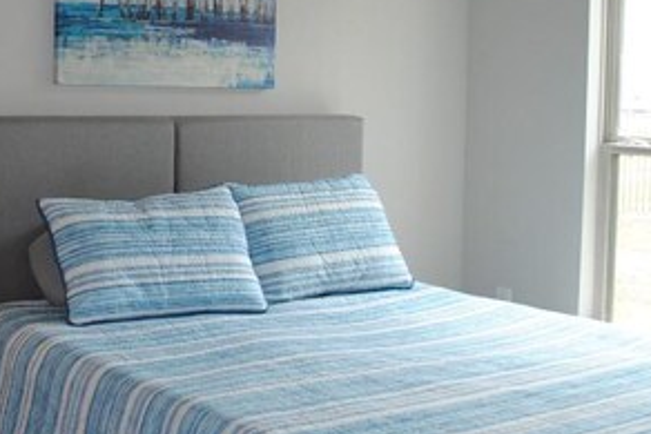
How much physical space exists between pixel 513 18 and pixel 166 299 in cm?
221

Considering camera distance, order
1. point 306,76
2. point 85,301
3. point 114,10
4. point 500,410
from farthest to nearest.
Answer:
point 306,76, point 114,10, point 85,301, point 500,410

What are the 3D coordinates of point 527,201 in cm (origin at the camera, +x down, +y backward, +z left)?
(-7, -469, -80)

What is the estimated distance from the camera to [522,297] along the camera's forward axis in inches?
188

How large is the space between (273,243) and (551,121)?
156 cm

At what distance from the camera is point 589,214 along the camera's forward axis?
179 inches

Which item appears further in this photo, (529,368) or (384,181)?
(384,181)

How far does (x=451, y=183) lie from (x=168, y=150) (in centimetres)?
159

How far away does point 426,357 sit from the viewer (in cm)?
288

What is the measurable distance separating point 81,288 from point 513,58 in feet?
7.70

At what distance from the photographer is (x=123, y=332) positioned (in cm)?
294

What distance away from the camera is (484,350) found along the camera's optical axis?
9.84 ft

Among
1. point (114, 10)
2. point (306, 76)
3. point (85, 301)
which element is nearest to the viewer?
point (85, 301)

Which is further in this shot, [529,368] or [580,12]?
[580,12]

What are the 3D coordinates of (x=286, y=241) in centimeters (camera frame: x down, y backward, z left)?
(8, -353, 12)

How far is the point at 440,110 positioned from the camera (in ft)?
15.8

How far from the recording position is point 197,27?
3.89m

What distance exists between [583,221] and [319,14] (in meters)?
1.29

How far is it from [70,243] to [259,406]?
0.98 meters

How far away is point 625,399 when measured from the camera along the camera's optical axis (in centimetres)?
259

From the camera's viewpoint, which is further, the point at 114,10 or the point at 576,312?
the point at 576,312

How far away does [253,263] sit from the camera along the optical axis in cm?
346

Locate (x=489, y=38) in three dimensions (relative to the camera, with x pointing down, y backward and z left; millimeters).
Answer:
(-742, -4783, -673)
